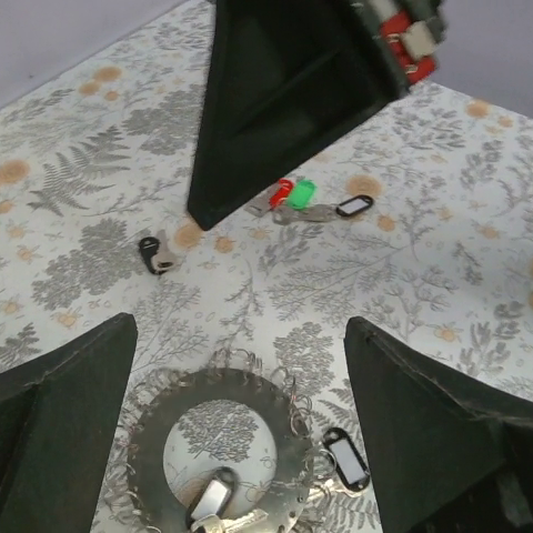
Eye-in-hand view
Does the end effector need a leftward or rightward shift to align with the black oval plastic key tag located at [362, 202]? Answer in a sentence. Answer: Compared with the jaws, the black oval plastic key tag located at [362, 202] is off to the right.
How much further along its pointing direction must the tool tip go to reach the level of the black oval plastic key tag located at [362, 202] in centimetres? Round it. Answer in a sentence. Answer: Looking down the gripper's axis, the fingertips are behind the black oval plastic key tag located at [362, 202] by 28 centimetres.
